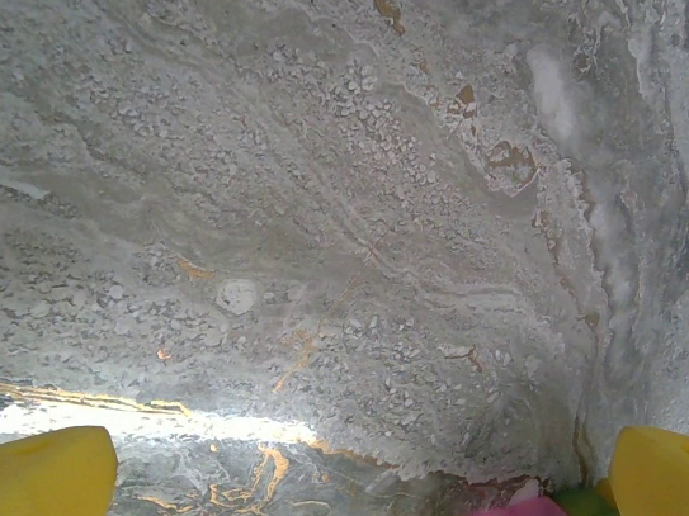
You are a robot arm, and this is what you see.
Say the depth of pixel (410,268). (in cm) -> ~15.5 cm
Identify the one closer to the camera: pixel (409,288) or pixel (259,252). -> pixel (259,252)
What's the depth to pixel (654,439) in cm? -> ~8.0 cm
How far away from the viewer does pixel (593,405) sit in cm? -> ~22.7 cm
